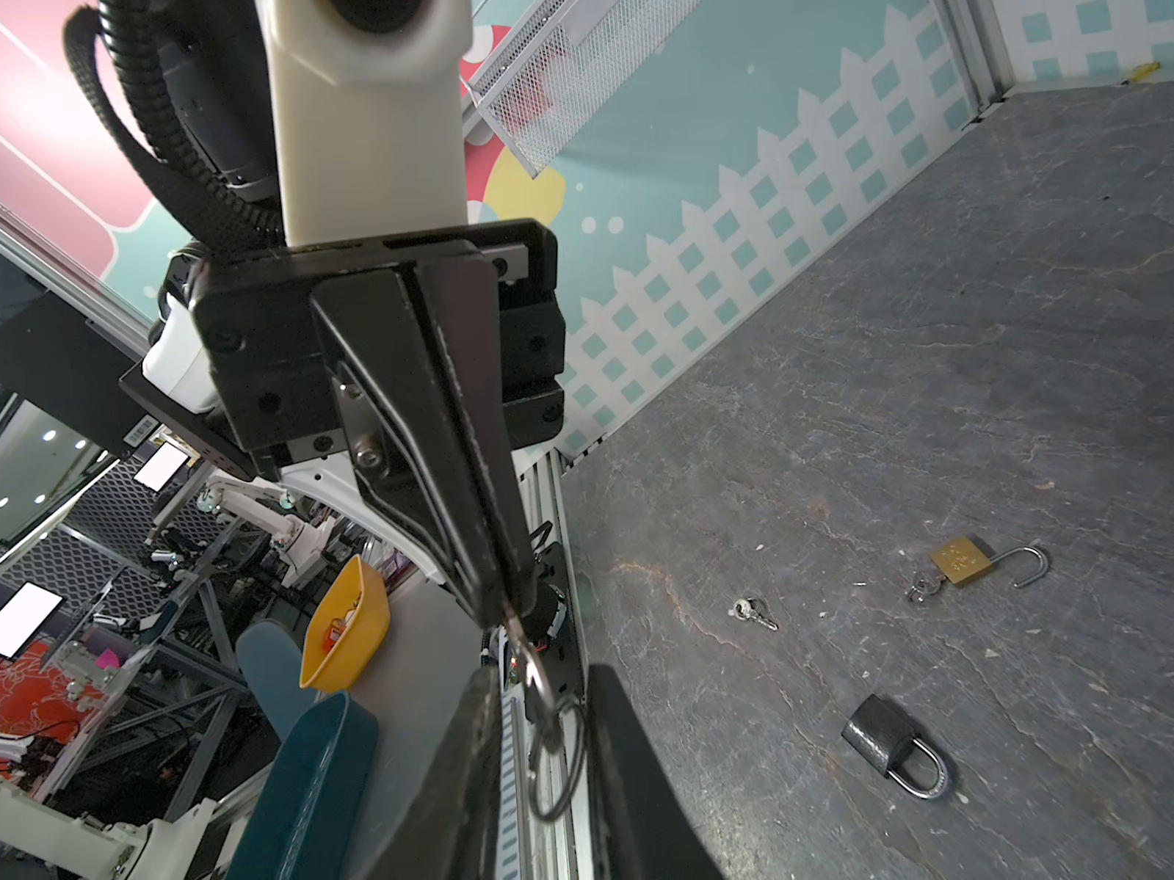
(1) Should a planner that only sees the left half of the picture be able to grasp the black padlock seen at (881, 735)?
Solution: no
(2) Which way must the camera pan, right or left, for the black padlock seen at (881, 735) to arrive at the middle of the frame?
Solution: right
